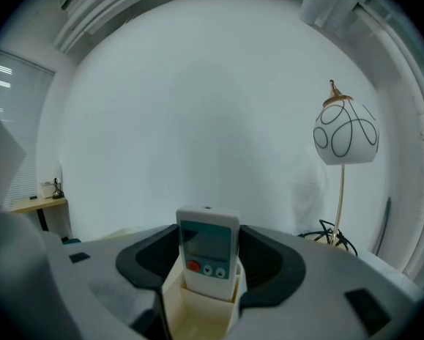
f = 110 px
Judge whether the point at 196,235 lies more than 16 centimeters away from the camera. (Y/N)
N.
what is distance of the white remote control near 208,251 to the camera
8.1 centimeters.
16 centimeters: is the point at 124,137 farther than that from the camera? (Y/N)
Y.
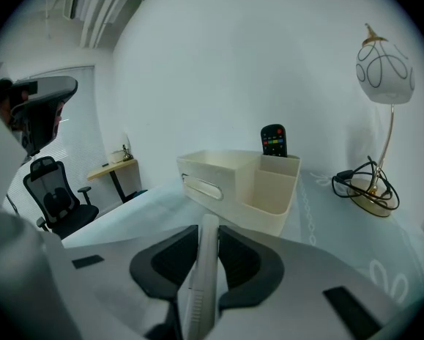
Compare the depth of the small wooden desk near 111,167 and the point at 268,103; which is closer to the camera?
The point at 268,103.
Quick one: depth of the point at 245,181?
17.0 centimeters.
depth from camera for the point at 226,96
40.9 centimeters.
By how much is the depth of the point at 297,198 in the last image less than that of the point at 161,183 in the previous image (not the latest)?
16.3 centimeters.
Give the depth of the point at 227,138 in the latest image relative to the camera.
47.7 centimeters.
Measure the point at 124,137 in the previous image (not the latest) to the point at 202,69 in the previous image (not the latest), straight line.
43.1 centimeters.
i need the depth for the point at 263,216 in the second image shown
13.2 centimeters.
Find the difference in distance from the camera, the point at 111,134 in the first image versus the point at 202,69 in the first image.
7.4 centimeters.
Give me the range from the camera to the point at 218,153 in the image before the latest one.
35.0 centimeters.
